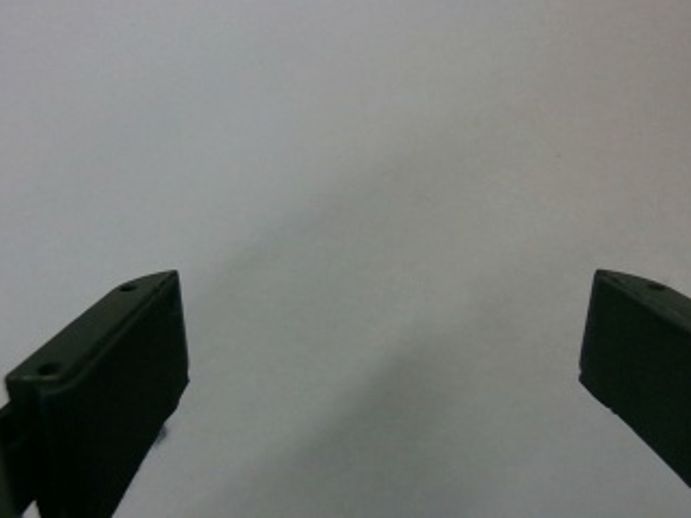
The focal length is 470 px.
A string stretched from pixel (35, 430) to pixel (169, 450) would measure four inches.
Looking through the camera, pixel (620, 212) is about six inches away.
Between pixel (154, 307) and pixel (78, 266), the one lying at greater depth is pixel (78, 266).
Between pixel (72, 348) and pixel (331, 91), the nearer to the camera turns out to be pixel (72, 348).
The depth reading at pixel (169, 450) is six inches.
